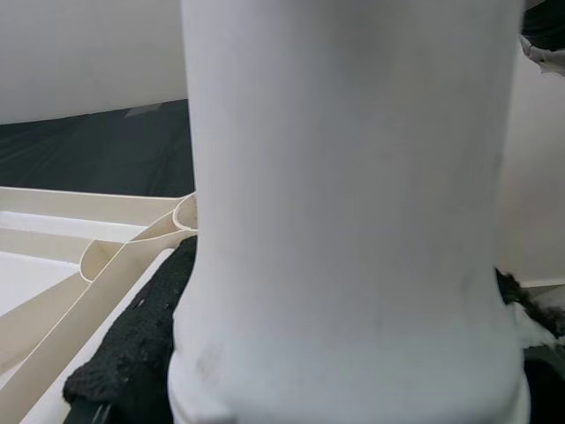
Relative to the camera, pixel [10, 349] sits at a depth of nine inches.
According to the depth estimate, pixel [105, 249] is ten inches from the camera.
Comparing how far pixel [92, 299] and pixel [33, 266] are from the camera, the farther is pixel [33, 266].
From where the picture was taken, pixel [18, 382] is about six inches away.
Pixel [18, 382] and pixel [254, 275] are seven inches apart.
